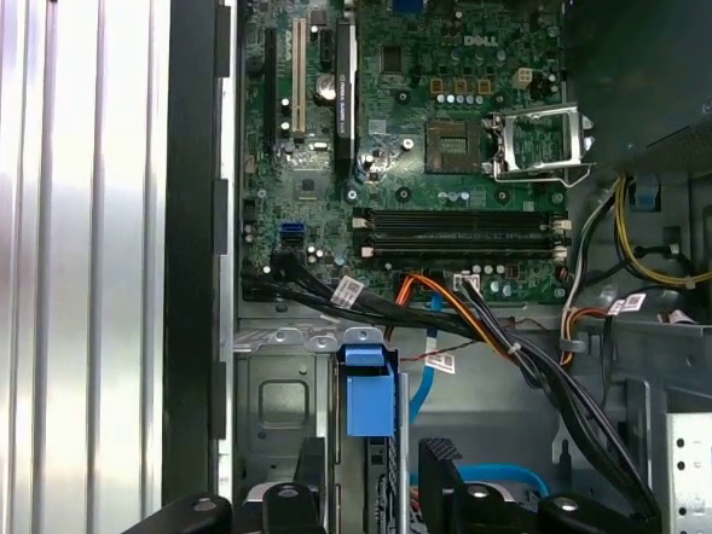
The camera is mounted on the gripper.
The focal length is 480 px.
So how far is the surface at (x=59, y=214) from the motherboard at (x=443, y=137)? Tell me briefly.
approx 299 mm

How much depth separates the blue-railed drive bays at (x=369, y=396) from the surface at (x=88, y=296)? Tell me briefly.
Roughly 148 mm.

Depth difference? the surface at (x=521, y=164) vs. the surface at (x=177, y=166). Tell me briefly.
The surface at (x=521, y=164) is 174 mm farther back.

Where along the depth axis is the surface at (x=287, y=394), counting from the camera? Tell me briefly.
Its depth is about 360 mm.

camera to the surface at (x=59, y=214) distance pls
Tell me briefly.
361 mm or so.

